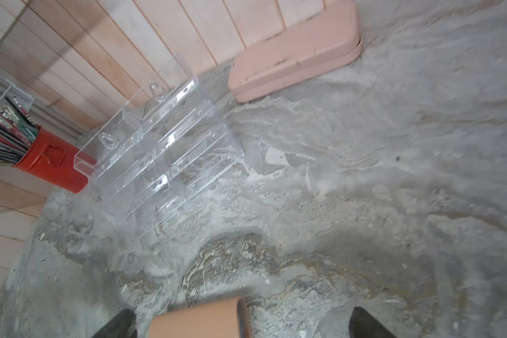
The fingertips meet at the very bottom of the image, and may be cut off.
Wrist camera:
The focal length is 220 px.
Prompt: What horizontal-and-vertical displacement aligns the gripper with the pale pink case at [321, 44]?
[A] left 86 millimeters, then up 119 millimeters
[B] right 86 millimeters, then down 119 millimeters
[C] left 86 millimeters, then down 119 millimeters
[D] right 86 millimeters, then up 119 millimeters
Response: D

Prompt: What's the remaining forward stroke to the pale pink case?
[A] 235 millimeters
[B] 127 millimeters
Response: A

